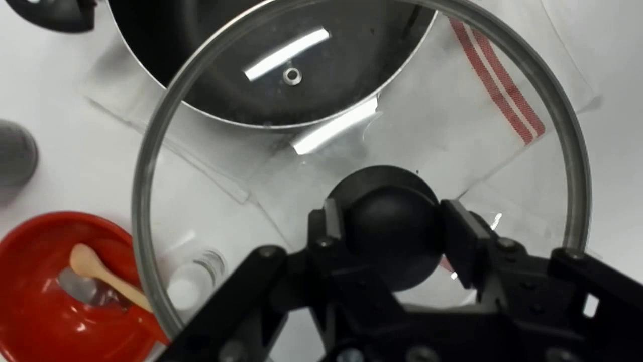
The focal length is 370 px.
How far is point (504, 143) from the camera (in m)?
0.370
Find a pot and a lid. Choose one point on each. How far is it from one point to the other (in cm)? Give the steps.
Pot: pixel (266, 88), depth ≈ 37.6 cm
Lid: pixel (472, 104), depth ≈ 37.1 cm
Difference across the image ≈ 20.8 cm
Depth difference = 37.6 − 37.1 = 0.5 cm
Straight-line distance = √(difference across the image² + depth difference²) = √(20.8² + 0.5²) = 20.8 cm
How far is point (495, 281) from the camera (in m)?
0.108
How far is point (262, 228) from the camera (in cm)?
39.3
